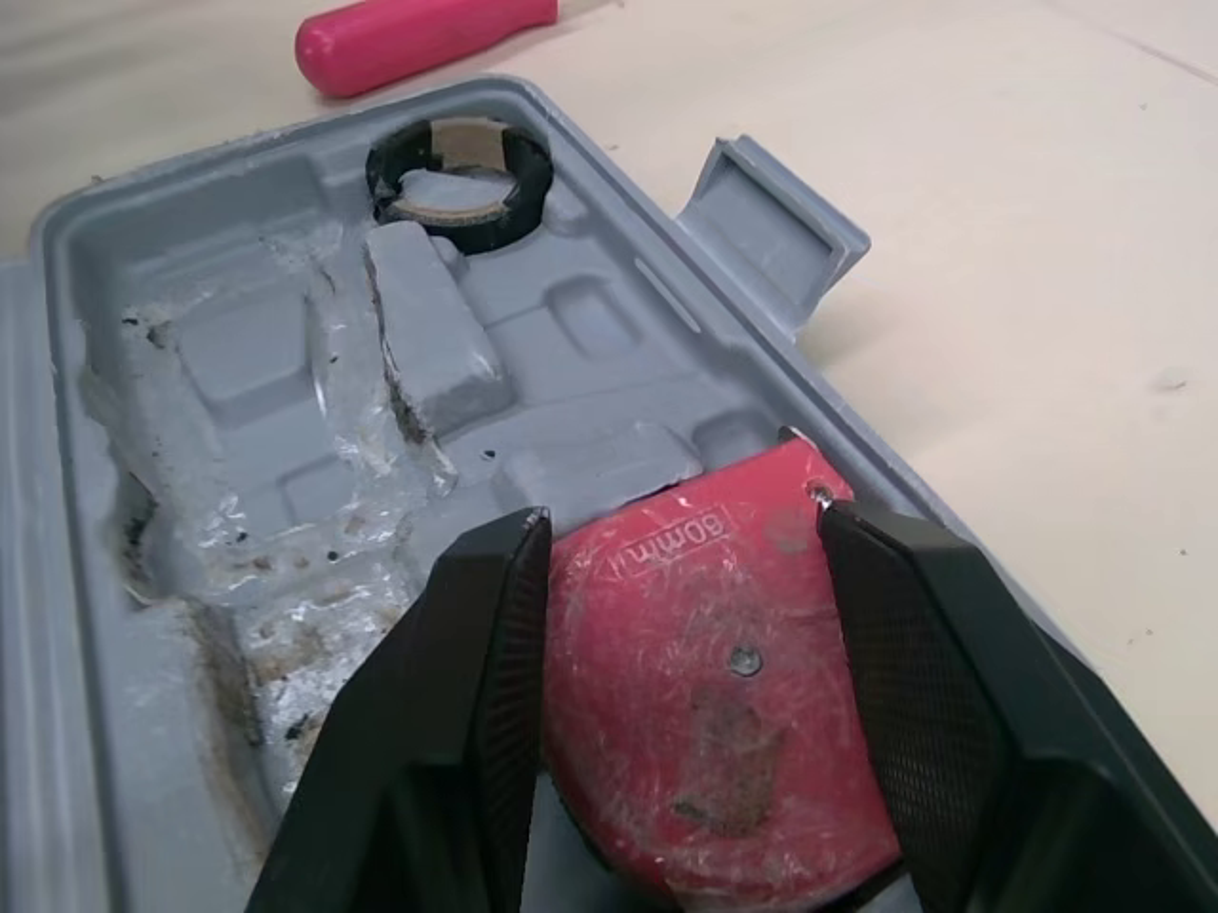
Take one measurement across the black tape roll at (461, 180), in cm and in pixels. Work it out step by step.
True span ≈ 4.5 cm
Opposite edges: (369, 153), (544, 206)
Span in pixels = √((544 - 369)² + (206 - 153)²) = 183 px
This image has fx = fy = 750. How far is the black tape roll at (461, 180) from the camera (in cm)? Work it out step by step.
Distance = focal length × true span / span in pixels = 750 × 4.5 / 183 = 18.4 cm
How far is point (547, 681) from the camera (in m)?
0.098
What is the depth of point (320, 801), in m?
0.062
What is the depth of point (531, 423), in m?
0.144
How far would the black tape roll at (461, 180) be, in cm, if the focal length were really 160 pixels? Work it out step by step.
Distance = focal length × true span / span in pixels = 160 × 4.5 / 183 = 3.9 cm
